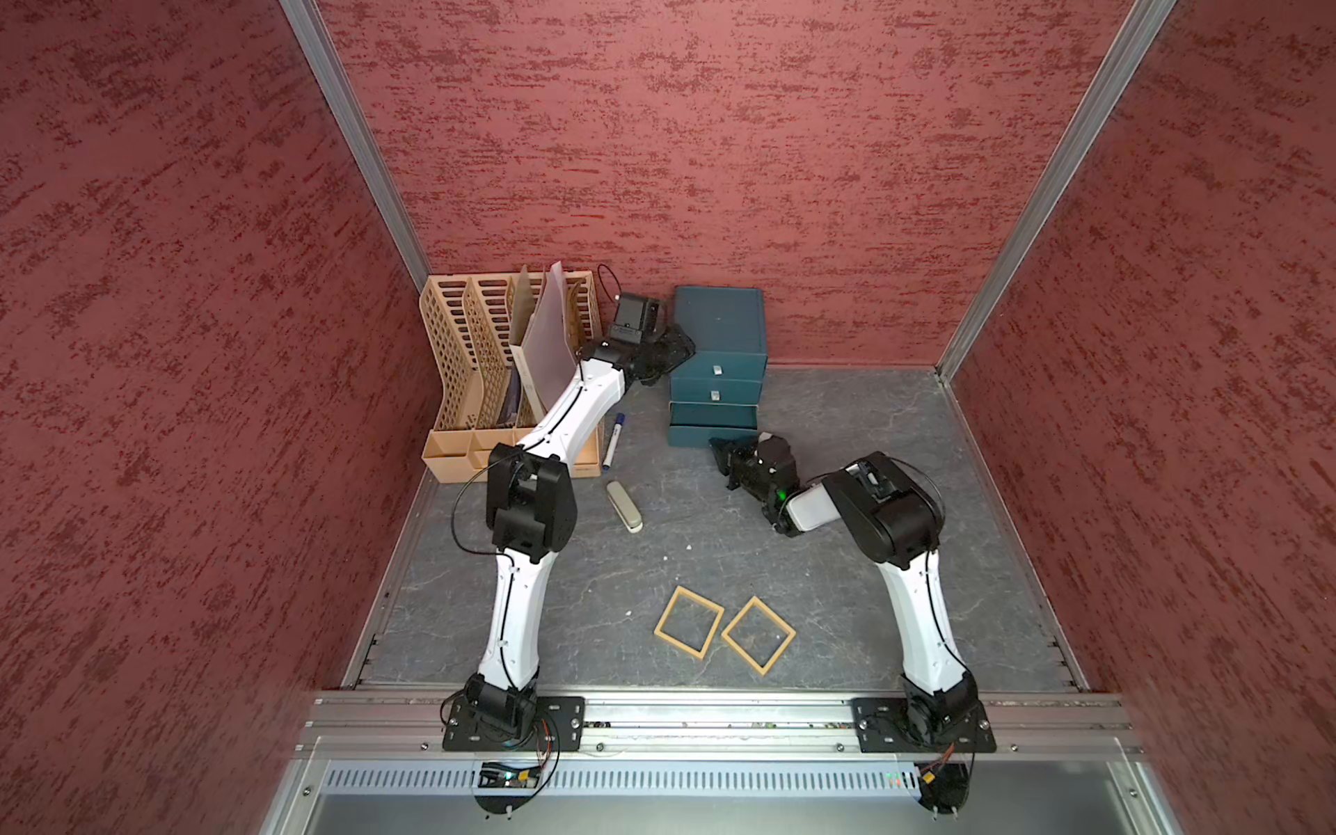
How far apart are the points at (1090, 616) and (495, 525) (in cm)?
95.1
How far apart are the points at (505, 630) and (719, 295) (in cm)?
74.3
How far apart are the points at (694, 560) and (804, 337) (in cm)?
59.9
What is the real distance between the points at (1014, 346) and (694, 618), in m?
0.843
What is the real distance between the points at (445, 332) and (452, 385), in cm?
11.4
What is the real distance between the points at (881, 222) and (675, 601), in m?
0.805
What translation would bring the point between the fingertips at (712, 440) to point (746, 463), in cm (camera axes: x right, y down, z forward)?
6.0, 3.8, -10.3
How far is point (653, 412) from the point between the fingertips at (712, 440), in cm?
16.9
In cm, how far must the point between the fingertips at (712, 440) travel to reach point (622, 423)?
21.0
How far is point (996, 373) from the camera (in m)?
1.096
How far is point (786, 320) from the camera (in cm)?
116.5
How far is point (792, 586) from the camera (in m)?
0.898
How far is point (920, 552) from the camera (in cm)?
62.4
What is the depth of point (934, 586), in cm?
62.9
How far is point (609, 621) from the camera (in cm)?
85.5
